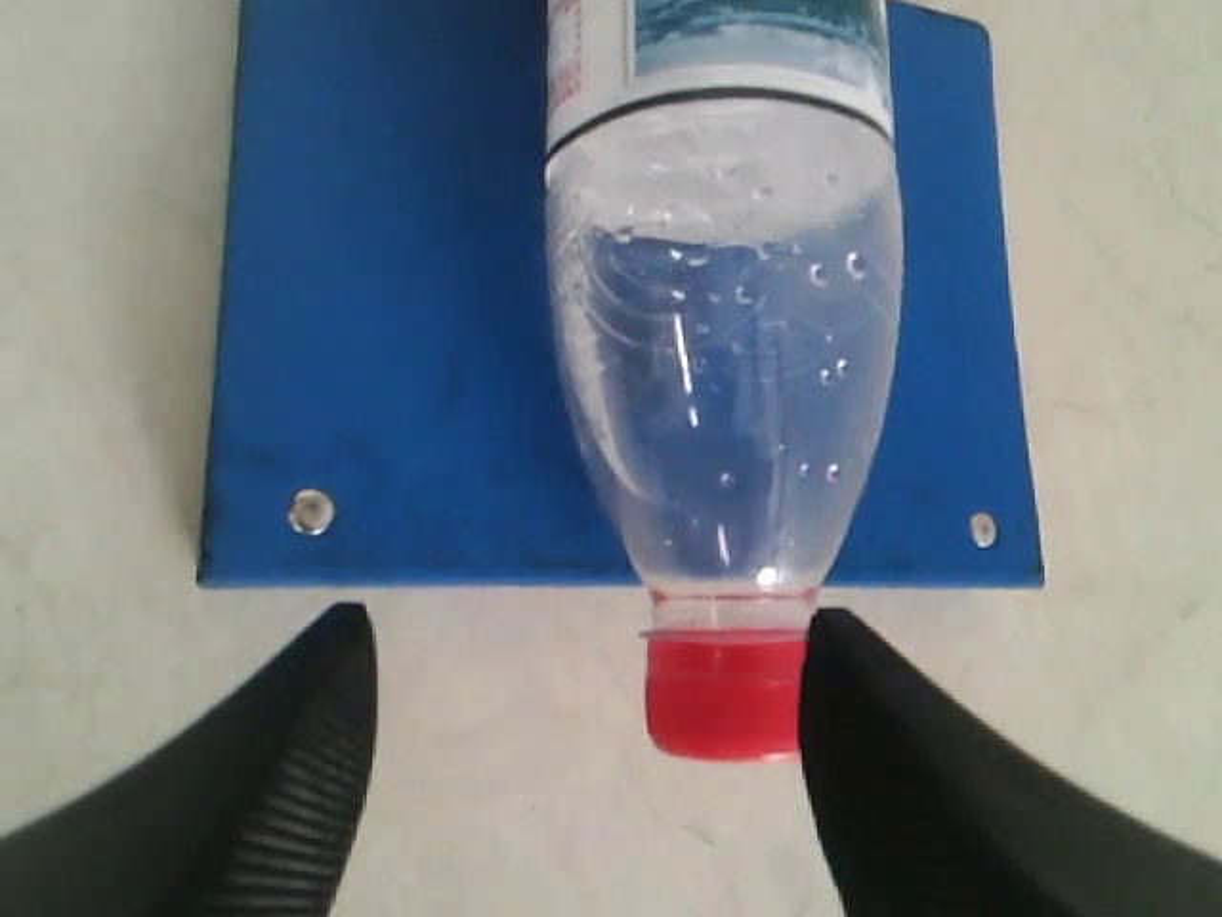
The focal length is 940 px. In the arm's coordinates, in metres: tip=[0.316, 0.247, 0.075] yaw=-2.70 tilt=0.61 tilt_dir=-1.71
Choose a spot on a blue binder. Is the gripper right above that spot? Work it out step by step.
Blue binder: pixel (384, 308)
Going straight down, the gripper lands at: (452, 622)
Gap right in the image ≈ -0.021 m
Gap up in the image ≈ 0.062 m
Image right, in the arm's axes = (cos(yaw), sin(yaw)) = (cos(-2.70), sin(-2.70)) = (-0.904, -0.427)
Image up, in the arm's axes = (-sin(yaw), cos(yaw)) = (0.427, -0.904)
Move = gap right × image right + gap up × image up = -0.021 × (-0.904, -0.427) + 0.062 × (0.427, -0.904) = (0.045, -0.047) m
New position = tip + move = (0.316, 0.247) + (0.045, -0.047) = (0.361, 0.200) m
Distance to move = √(0.045² + (-0.047)²) = 0.065 m
Lined up (within 0.02 m)? 0.065 ≥ 0.02, so no
